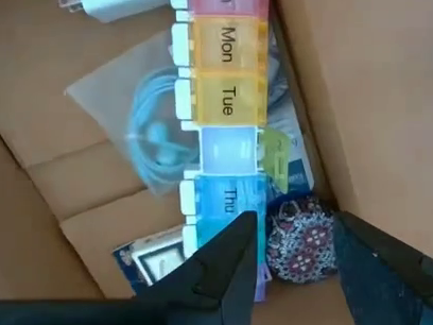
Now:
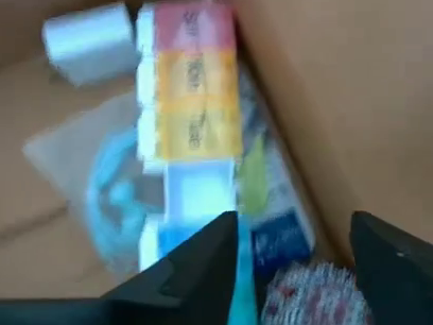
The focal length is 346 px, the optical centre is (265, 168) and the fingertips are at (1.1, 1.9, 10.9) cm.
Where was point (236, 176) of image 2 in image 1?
[260, 141]
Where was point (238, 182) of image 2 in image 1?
[261, 145]
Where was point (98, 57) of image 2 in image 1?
[129, 6]
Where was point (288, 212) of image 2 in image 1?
[297, 160]
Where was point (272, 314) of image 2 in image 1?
[276, 240]
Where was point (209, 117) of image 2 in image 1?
[240, 87]
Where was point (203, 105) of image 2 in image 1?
[235, 75]
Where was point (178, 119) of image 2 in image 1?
[213, 87]
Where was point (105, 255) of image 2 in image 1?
[146, 180]
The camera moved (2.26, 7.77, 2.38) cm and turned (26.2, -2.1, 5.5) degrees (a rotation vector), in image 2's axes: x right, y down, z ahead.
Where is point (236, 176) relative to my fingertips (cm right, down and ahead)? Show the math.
Match in image 1: (260, 141)
Lens distortion: small
With the camera's turn undone = (260, 141) rotated by (-26.2, 2.1, -5.5) degrees = (278, 306)
Disparity in y = 306 - 176 = 130 px
Pixels from centre = 306 - 168 = 138 px
Depth = (focal length * move down - pixels from centre * move ahead) / disparity = (346 * 7.77 - 138 * 2.38) / 130 = (2688.42 - 328.44) / 130 = 2359.98 / 130 = 18.2 cm
Right of the camera = (x - centre x) * depth / focal length = (236 - 265) * 18.2 / 346 = -1.5 cm
Down from the camera = (y - centre y) * depth / focal length = (176 - 168) * 18.2 / 346 = 0.4 cm
Offset = (right, down, depth) - fingertips = (-1.5, 0.4, 18.2) - (1.1, 1.9, 10.9) = (-2.6, -1.5, 7.3) cm
Between the fingers? no
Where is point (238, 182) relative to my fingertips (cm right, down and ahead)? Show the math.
Match in image 1: (261, 145)
Lens distortion: small
With the camera's turn undone = (261, 145) rotated by (-26.2, 2.1, -5.5) degrees = (280, 310)
Disparity in y = 310 - 182 = 128 px
Pixels from centre = 310 - 168 = 142 px
Depth = (focal length * move down - pixels from centre * move ahead) / disparity = (346 * 7.77 - 142 * 2.38) / 128 = (2688.42 - 337.96) / 128 = 2350.46 / 128 = 18.4 cm
Right of the camera = (x - centre x) * depth / focal length = (238 - 265) * 18.4 / 346 = -1.4 cm
Down from the camera = (y - centre y) * depth / focal length = (182 - 168) * 18.4 / 346 = 0.7 cm
Offset = (right, down, depth) - fingertips = (-1.4, 0.7, 18.4) - (1.1, 1.9, 10.9) = (-2.5, -1.2, 7.5) cm
Between the fingers? no
